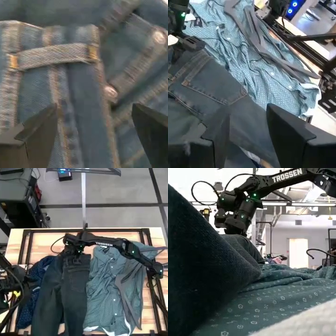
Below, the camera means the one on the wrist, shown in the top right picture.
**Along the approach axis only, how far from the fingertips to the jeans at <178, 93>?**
about 0.264 metres

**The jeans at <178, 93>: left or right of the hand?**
left

